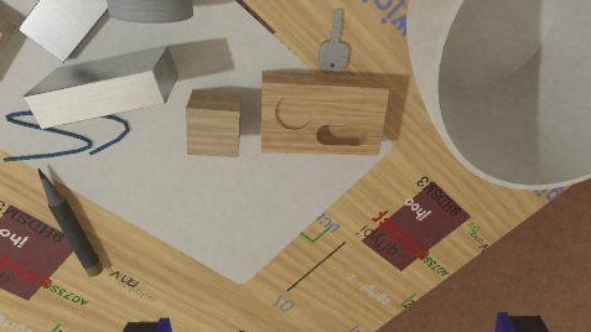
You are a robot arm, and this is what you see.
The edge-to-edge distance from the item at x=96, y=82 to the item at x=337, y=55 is 0.121 meters.
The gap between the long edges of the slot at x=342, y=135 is 0.020 meters.
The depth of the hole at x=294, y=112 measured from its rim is 0.004 meters.
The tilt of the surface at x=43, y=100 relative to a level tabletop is 0 degrees.
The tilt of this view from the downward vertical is 30 degrees.
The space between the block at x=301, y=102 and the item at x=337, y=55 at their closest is 0.004 meters.
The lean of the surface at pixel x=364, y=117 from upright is 90 degrees.
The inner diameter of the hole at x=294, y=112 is 0.033 meters.
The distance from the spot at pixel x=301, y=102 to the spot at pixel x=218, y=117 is 0.071 meters.
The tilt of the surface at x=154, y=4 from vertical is 74 degrees.
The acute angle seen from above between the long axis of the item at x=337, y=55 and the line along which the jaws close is 81 degrees.
